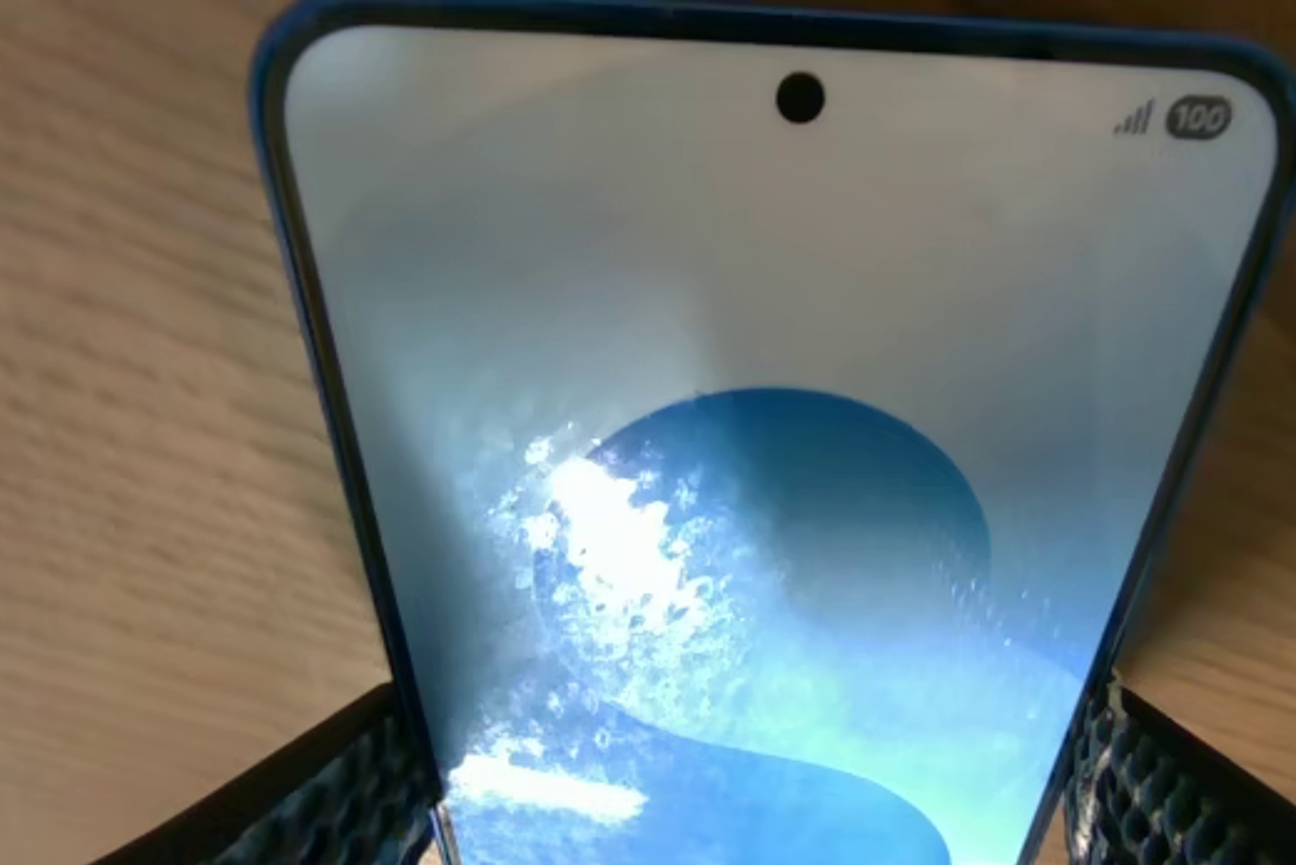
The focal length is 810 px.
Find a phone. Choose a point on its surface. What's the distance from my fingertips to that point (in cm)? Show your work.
Where the fingertips would meet: pixel (751, 736), depth ≈ 9.5 cm
Phone: pixel (778, 282), depth ≈ 6.7 cm
Forward = object depth - fingertip depth = 6.7 - 9.5 = -2.8 cm
Right of the fingertips ≈ 0.3 cm
Down from the fingertips ≈ -4.7 cm
Total distance = sqrt(forward^2 + right^2 + down^2) = sqrt((-2.8)^2 + 0.3^2 + (-4.7)^2) = 5.5 cm
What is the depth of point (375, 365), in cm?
7.0
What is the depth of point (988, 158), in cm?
6.3
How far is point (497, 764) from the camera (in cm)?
9.3
